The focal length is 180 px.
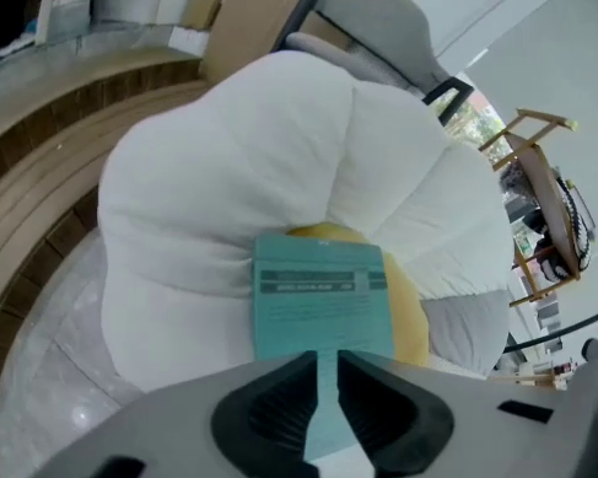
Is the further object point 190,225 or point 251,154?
point 251,154

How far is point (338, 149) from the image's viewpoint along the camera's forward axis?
0.282 m

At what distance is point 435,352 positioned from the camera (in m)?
0.322

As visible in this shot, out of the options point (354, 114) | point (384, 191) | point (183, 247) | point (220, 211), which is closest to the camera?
point (183, 247)

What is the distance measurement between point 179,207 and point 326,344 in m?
0.201

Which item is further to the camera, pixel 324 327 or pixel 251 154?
pixel 251 154

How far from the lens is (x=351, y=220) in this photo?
0.378 metres

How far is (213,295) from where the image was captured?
17.8cm

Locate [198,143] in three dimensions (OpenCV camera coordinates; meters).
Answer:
(-0.106, -0.101, 0.178)

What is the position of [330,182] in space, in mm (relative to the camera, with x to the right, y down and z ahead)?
(52, -97, 308)

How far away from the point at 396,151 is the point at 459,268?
33.3cm

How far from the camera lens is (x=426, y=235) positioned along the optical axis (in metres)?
0.382

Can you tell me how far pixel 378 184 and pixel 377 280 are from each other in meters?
0.209

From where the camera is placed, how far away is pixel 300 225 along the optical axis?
0.936 feet

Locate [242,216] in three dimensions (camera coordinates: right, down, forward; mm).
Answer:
(-65, -26, 212)

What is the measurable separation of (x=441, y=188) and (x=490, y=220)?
0.611ft

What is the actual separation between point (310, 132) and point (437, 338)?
1.649 ft

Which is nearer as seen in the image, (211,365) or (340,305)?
(211,365)

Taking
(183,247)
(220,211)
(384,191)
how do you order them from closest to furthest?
(183,247)
(220,211)
(384,191)

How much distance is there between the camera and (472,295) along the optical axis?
1.152 feet

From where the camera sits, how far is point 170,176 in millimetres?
164

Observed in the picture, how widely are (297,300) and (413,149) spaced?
0.348m

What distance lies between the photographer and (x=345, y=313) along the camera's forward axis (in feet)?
0.622
